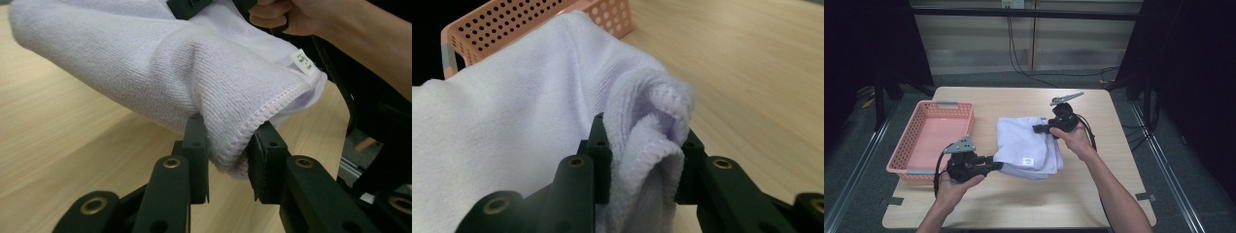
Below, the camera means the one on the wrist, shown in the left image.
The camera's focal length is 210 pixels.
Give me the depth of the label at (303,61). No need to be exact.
I'd estimate 0.15 meters.
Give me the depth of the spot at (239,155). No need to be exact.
I'd estimate 0.09 meters.
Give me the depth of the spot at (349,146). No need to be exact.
I'd estimate 1.32 meters.
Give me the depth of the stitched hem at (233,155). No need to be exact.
I'd estimate 0.09 meters.
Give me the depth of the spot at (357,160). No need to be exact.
I'd estimate 1.24 meters.
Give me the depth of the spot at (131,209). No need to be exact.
I'd estimate 0.06 meters.
